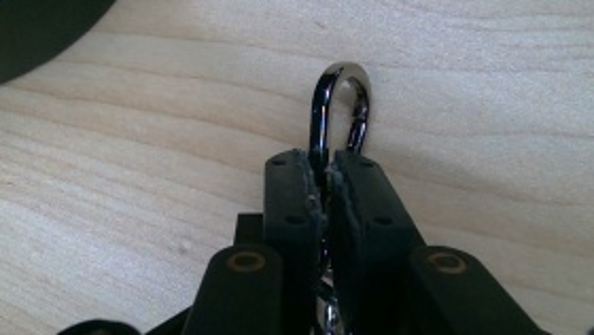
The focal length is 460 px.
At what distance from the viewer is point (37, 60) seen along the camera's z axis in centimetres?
12.2

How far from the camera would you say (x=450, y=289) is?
65 millimetres

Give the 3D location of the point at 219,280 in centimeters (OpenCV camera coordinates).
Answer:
(-1.1, 1.7, 6.7)

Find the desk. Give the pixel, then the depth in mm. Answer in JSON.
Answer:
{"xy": [520, 47], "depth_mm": 115}

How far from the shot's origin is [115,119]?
12.3 cm

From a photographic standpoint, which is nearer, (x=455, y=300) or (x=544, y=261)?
(x=455, y=300)

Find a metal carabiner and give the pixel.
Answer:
[340,111]

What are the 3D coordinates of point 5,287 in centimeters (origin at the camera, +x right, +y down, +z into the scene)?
(-8.1, 3.3, 12.4)

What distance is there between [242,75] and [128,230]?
51mm

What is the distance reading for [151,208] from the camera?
12.2 cm

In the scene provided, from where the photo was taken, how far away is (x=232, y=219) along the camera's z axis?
0.12m

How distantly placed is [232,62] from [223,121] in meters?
0.02

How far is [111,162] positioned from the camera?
0.404ft

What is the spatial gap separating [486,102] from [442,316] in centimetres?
7.1

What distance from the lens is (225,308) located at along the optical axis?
61mm

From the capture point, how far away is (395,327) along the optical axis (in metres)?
0.08

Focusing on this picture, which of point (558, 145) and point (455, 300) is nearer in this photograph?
point (455, 300)
